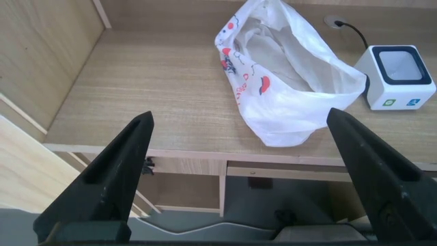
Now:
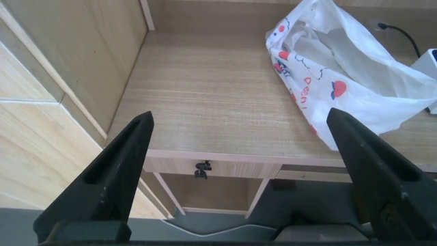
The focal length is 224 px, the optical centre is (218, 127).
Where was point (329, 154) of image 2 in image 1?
[264, 150]
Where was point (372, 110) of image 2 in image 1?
[293, 105]
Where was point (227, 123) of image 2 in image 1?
[168, 119]
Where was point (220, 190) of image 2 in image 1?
[193, 189]
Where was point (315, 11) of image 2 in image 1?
[267, 9]
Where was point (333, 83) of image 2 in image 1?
[262, 78]
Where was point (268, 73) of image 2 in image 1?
[217, 70]
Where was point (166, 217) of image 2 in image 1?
[139, 215]
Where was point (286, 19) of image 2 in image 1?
[235, 16]
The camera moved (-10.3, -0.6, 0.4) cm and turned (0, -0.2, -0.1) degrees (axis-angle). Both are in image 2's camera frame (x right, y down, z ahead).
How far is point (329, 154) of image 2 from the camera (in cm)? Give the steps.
In image 1: (264, 150)
Lens distortion: small
Without the rotation = (264, 150) rotated by (0, 0.2, 0.1) degrees = (265, 150)
Disparity in x = 265 - 329 = -64 px
Pixels from centre = 265 - 218 = 47 px
Depth = (focal length * move right - pixels from centre * move ahead) / disparity = (224 * (-10.3) - 47 * 0.4) / (-64) = (-2307.2 - 18.8) / (-64) = -2326 / (-64) = 36.3 cm
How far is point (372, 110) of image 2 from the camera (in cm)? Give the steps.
In image 1: (293, 105)
Lens distortion: small
Without the rotation = (293, 105) rotated by (0, 0.2, 0.1) degrees = (294, 105)
Disparity in x = 294 - 372 = -78 px
Pixels from centre = 294 - 218 = 76 px
Depth = (focal length * move right - pixels from centre * move ahead) / disparity = (224 * (-10.3) - 76 * 0.4) / (-78) = (-2307.2 - 30.4) / (-78) = -2337.6 / (-78) = 30.0 cm
